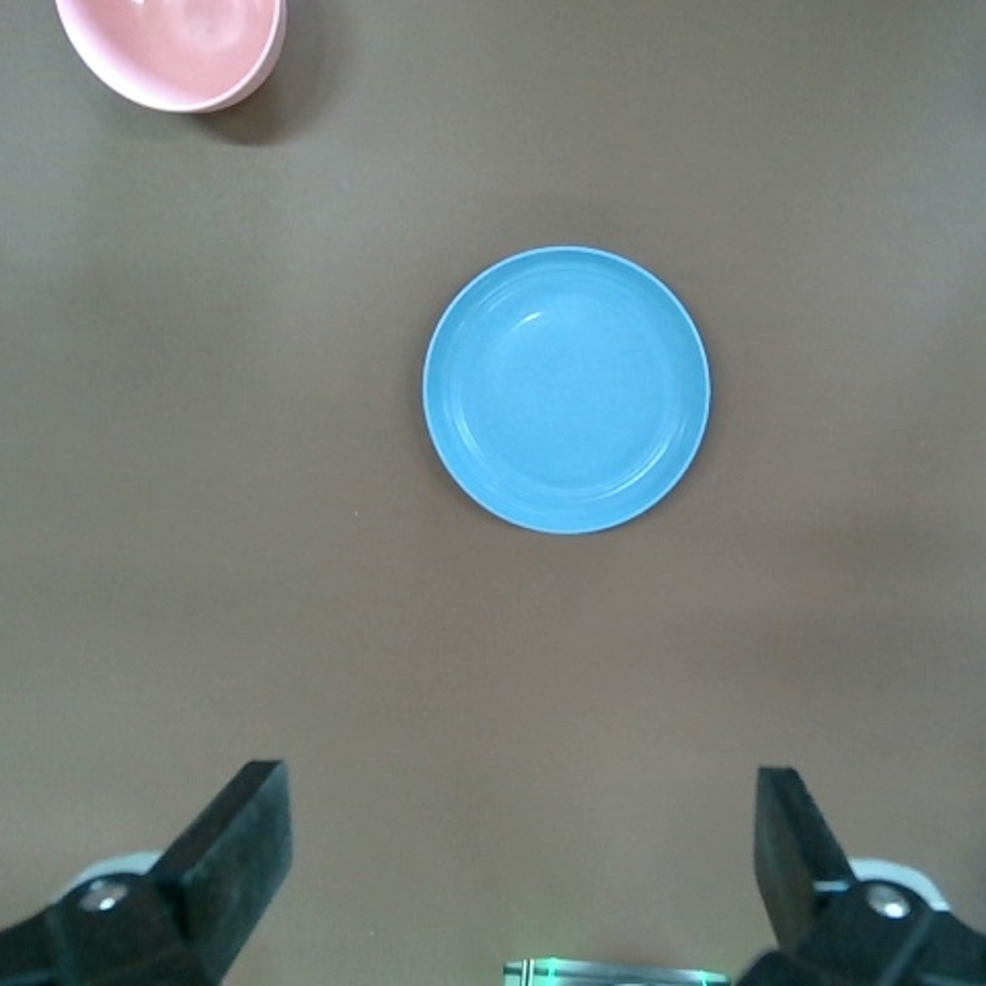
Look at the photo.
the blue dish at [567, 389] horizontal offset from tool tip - Right 0.004 m.
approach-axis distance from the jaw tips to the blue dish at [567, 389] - 0.416 m.
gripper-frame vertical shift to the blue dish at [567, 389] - Up 0.088 m.
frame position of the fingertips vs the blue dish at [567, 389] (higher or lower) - Lower.
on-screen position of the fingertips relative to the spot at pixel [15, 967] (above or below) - Above.
